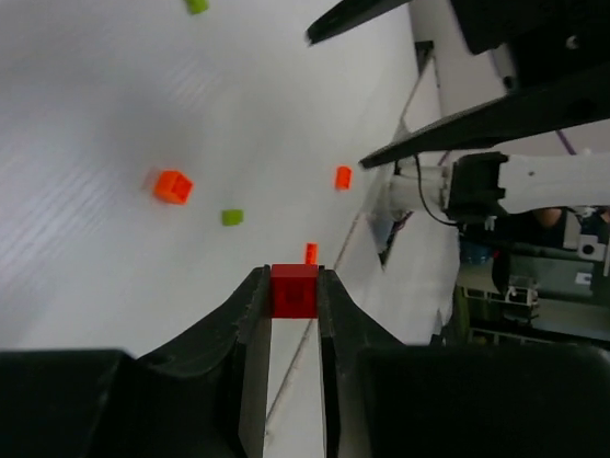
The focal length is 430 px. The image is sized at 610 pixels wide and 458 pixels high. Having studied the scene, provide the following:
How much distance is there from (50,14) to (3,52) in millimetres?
31

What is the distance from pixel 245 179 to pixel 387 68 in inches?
14.09

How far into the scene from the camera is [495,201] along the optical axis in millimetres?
520

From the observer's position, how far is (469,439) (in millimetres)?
29

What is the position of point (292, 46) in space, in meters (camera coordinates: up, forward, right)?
(0.166, 0.388, -0.011)

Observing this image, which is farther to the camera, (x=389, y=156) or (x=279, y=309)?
(x=389, y=156)

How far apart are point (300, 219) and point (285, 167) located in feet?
0.193

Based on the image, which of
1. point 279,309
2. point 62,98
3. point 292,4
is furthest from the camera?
point 292,4

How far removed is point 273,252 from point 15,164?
22.3 cm

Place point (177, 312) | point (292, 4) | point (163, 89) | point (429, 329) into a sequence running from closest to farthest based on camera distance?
point (163, 89)
point (177, 312)
point (292, 4)
point (429, 329)

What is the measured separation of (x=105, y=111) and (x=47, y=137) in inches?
1.41

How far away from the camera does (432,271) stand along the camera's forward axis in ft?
3.037

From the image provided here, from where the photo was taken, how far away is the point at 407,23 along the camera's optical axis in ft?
2.180

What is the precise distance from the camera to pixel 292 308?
0.144 m

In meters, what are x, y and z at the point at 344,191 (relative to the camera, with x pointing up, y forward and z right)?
(0.045, 0.508, 0.047)

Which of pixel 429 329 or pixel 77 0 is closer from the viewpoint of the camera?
pixel 77 0

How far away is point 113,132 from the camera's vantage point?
0.239 meters

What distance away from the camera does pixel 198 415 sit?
53 millimetres

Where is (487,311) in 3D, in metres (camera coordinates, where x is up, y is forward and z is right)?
(-0.725, 3.724, 1.606)

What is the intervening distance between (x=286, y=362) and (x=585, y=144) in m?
0.633

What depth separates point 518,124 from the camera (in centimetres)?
15.9

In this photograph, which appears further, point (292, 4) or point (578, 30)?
point (292, 4)

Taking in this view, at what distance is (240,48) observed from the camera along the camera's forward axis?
32.6cm
